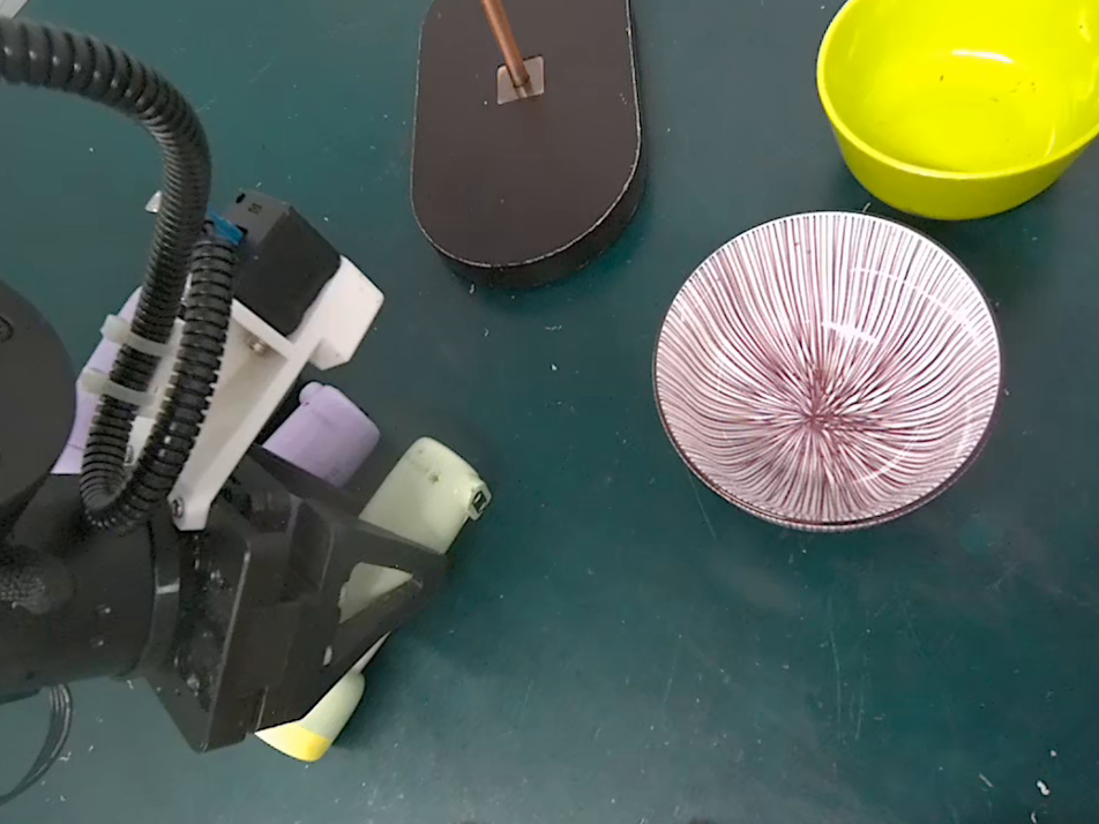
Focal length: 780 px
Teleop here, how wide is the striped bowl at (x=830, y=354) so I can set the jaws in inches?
4.7 inches

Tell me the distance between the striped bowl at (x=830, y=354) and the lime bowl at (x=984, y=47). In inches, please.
6.4 inches

